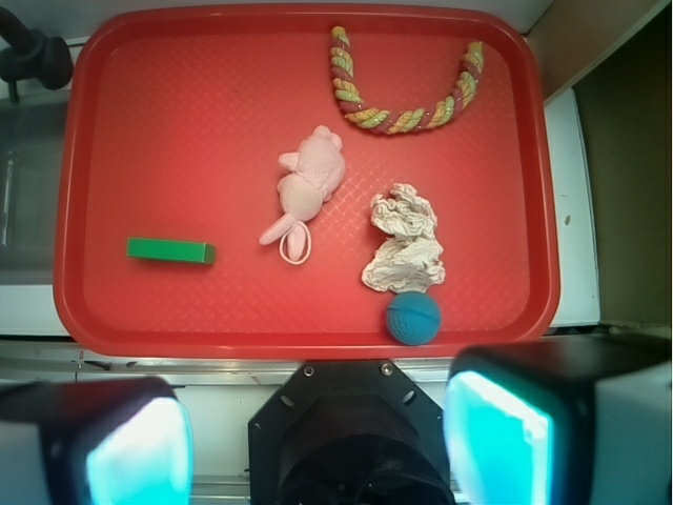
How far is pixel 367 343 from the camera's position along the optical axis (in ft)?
0.891

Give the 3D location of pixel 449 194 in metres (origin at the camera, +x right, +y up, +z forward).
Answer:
(0.110, 0.054, 0.291)

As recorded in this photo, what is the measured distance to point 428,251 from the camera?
26.7cm

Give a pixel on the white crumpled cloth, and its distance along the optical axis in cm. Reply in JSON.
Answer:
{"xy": [405, 242], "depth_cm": 27.4}

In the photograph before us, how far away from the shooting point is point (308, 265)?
0.934 ft

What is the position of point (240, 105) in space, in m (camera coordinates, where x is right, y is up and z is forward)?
(-0.067, 0.129, 0.291)

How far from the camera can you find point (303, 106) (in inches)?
11.49

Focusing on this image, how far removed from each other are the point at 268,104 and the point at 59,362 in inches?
11.02

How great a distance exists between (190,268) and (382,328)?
16.4 centimetres

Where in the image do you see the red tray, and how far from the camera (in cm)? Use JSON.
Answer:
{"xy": [85, 158], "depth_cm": 28.3}

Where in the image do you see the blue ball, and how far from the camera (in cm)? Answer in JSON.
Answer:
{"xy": [412, 319], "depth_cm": 26.6}

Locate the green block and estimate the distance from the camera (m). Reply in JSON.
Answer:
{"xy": [170, 251], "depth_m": 0.256}

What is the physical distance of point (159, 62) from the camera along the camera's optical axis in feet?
0.957

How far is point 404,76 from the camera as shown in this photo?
0.967ft

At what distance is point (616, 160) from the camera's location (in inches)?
10.55

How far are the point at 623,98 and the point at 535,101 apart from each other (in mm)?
68

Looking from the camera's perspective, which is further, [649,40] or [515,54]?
[515,54]

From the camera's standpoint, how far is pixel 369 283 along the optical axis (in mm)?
282

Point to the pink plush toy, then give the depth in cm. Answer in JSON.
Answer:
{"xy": [306, 189], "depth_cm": 26.2}

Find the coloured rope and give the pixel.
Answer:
(398, 122)

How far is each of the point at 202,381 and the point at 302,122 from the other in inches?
9.00
